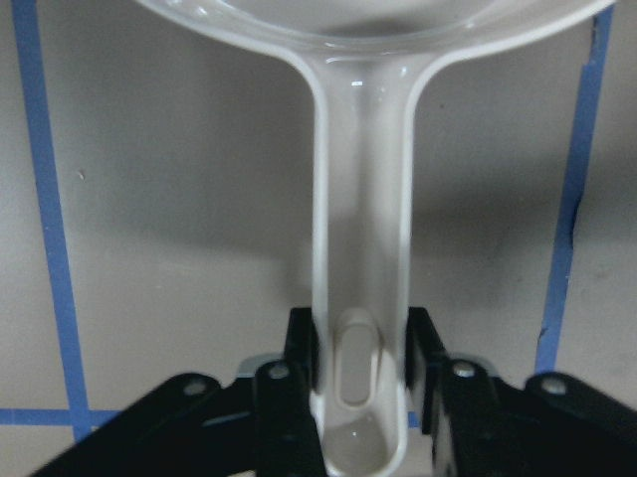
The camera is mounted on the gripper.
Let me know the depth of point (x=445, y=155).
around 8 inches

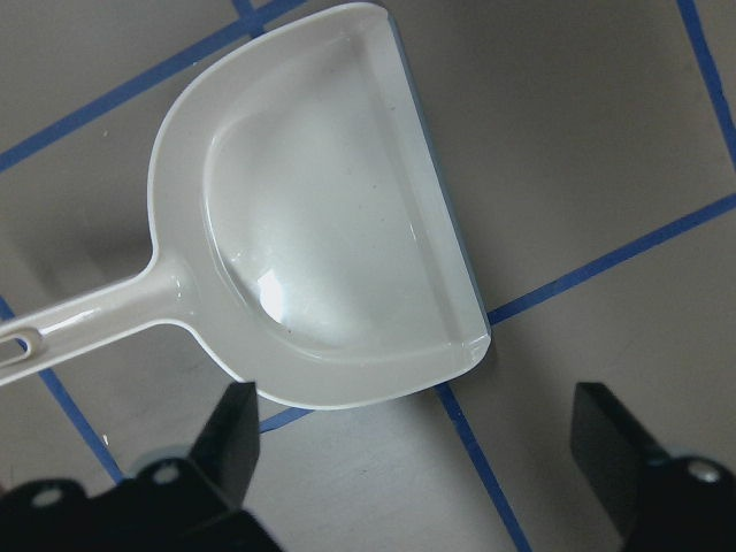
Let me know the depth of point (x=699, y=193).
around 14 inches

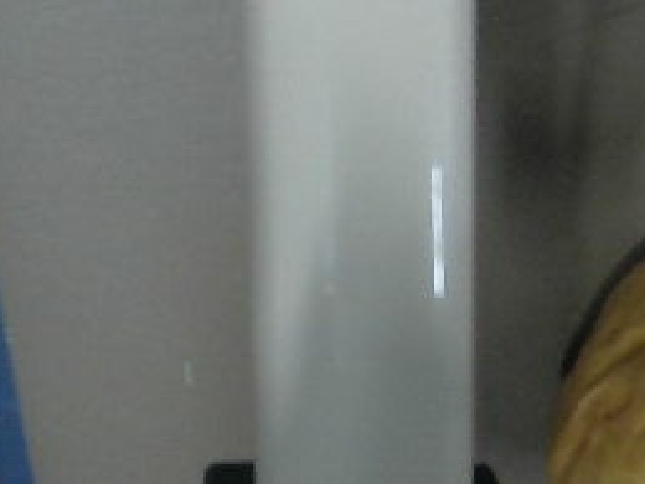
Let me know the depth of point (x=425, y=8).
around 4 inches

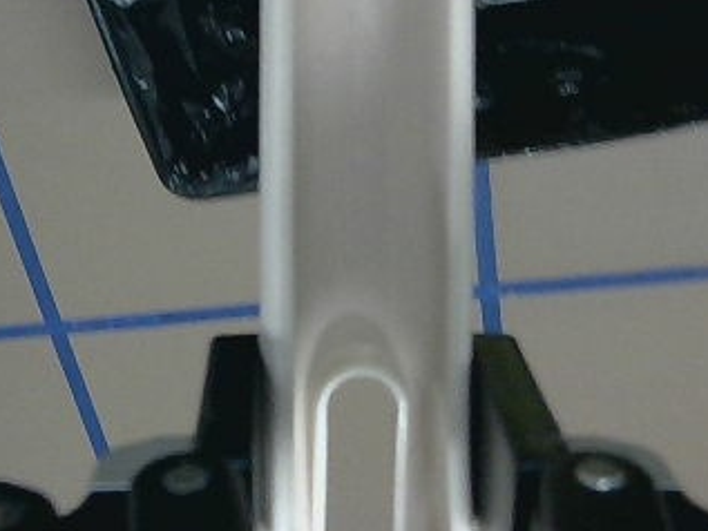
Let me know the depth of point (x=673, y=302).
around 21 inches

